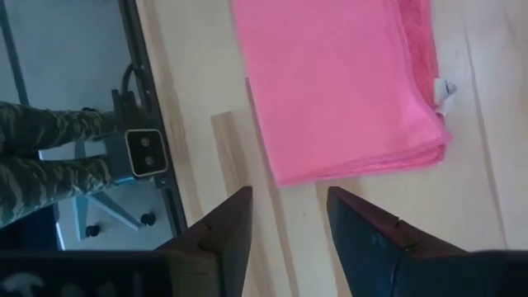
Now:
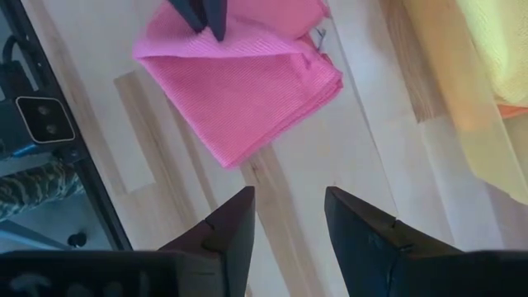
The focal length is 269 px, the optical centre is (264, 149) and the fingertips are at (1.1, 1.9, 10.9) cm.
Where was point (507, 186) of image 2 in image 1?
out of view
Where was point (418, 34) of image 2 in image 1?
out of view
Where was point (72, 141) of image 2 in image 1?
[164, 172]
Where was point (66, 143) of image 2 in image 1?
[158, 173]
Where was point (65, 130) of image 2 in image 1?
[160, 161]
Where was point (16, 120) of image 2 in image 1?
[122, 153]
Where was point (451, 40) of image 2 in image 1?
out of view
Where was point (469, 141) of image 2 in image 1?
out of view
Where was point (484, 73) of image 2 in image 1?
out of view
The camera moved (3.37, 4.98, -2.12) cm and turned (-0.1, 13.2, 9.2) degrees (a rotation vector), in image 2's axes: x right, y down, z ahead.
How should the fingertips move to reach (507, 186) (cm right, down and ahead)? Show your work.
In image 1: out of view, so can't triangulate
Estimated depth ~ 21.0 cm
Right of the camera ~ 19.2 cm
Down from the camera ~ 2.9 cm
Offset = (right, down, depth) - fingertips = (19.2, 2.9, 21.0) - (1.1, 1.9, 10.9) = (18.1, 1.0, 10.1) cm
Would the fingertips close on that exact spot? no
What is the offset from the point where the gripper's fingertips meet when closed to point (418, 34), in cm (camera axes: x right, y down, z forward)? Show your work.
In image 1: out of view, so can't triangulate
Estimated depth ~ 24.1 cm
Right of the camera ~ 14.0 cm
Down from the camera ~ -10.5 cm
Offset = (right, down, depth) - fingertips = (14.0, -10.5, 24.1) - (1.1, 1.9, 10.9) = (12.9, -12.4, 13.2) cm
Would the fingertips close on that exact spot? no
